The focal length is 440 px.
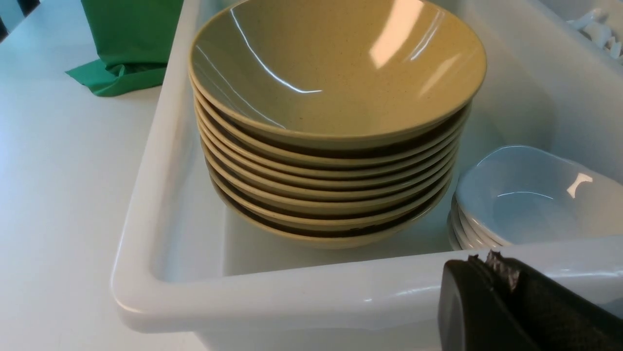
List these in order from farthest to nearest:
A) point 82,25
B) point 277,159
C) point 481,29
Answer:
point 82,25 > point 481,29 > point 277,159

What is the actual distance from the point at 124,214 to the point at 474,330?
46.9 centimetres

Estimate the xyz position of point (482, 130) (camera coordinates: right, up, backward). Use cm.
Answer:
(20.8, 6.2, -54.5)

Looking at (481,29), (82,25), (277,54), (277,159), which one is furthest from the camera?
(82,25)

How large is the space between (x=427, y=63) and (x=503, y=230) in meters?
0.150

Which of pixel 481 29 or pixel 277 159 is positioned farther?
pixel 481 29

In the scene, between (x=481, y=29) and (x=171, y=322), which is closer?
(x=171, y=322)

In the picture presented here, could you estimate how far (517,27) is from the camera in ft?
1.653

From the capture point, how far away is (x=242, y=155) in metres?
0.305

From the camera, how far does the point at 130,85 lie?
0.677 metres

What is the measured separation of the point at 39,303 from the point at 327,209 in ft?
0.966

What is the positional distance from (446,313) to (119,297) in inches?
7.21

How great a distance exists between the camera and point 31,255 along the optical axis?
44.8 cm

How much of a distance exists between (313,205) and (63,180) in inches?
15.09

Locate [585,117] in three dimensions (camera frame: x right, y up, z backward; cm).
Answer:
(24.7, 5.7, -40.1)

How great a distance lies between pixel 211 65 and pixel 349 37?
0.444 feet

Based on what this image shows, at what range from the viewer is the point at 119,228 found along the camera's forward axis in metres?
0.472

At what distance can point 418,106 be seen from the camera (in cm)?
36.4

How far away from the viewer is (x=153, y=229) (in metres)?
0.268

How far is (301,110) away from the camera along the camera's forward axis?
401mm

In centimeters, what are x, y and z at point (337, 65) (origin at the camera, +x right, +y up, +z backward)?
(2.2, 10.9, -41.6)

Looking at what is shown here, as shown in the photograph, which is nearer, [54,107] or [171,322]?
[171,322]

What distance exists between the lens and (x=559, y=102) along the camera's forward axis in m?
0.437
